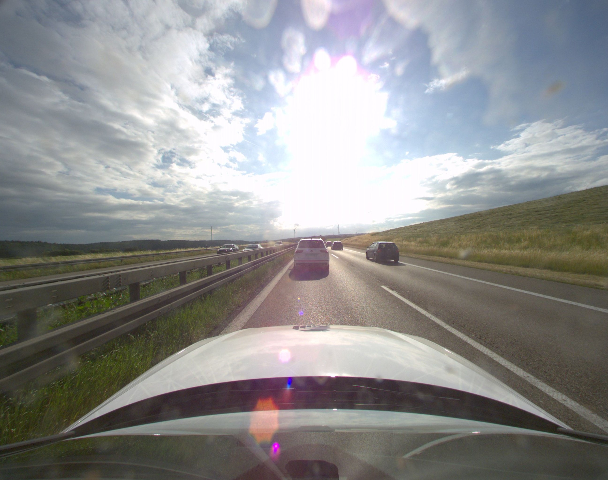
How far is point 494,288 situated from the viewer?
7084mm

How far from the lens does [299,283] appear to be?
8192mm

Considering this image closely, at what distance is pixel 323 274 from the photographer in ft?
33.6

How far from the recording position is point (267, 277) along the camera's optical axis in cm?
935

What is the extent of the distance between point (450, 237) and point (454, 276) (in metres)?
34.2

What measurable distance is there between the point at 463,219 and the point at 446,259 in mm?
67857

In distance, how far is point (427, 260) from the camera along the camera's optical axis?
17291 mm

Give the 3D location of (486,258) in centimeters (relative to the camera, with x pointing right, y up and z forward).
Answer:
(1250, -138, 1596)

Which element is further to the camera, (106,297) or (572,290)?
(572,290)

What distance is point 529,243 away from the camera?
70.4 ft

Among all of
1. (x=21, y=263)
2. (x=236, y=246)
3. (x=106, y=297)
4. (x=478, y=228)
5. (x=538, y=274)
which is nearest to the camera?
(x=106, y=297)

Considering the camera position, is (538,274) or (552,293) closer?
(552,293)

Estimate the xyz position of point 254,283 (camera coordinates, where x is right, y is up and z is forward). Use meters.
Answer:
(-1.84, -1.50, 7.77)

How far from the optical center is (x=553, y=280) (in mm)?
8579

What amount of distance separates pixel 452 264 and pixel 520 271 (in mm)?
4086

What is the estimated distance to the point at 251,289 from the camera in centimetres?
716

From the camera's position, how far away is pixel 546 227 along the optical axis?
31.2 metres

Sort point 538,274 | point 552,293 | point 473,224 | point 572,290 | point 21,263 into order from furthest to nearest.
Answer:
1. point 473,224
2. point 21,263
3. point 538,274
4. point 572,290
5. point 552,293

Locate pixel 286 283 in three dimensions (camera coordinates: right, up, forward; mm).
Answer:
(-801, -1596, 8245)

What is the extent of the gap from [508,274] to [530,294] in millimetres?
4848

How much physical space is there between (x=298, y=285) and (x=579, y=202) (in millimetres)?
69621

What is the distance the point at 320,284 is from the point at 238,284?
111 inches

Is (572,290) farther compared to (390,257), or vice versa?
(390,257)
